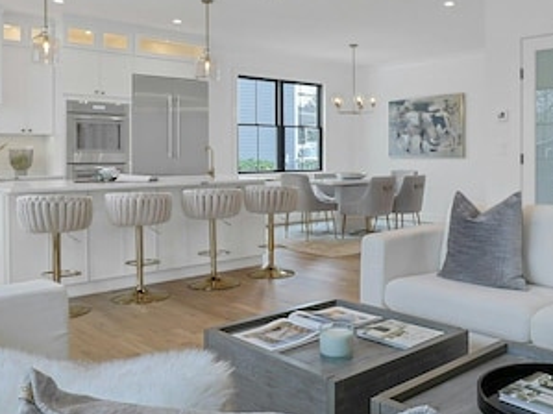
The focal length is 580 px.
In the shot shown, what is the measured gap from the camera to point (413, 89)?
939 cm

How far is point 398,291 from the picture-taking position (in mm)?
3005

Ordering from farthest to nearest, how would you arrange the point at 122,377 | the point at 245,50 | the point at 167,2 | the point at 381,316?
the point at 245,50 > the point at 167,2 > the point at 381,316 > the point at 122,377

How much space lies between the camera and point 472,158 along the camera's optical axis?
8671mm

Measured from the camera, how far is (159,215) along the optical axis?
453 cm

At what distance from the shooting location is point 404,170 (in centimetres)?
909

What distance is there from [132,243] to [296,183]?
307 cm

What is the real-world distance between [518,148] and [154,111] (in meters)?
4.36

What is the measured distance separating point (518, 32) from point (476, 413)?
4.05m

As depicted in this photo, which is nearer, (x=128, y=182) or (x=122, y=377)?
(x=122, y=377)

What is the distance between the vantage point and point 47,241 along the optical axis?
4562mm

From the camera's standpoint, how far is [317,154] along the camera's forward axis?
962 centimetres

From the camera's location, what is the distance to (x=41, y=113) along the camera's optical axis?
6574mm

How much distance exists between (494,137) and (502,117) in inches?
7.8

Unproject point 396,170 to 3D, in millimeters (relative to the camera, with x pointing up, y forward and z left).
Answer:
(599, 9220, -1973)

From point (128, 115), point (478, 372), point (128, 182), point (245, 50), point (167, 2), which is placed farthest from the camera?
point (245, 50)

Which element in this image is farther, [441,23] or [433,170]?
[433,170]

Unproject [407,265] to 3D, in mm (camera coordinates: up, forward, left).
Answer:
(-317, 3186, -737)

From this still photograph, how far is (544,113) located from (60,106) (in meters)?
5.03

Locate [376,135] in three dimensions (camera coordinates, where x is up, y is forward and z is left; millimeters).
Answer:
(1269, 9995, -1783)

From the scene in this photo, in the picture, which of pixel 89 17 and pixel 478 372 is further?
pixel 89 17

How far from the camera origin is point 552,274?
2.85 m

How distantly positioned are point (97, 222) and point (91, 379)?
4011 millimetres
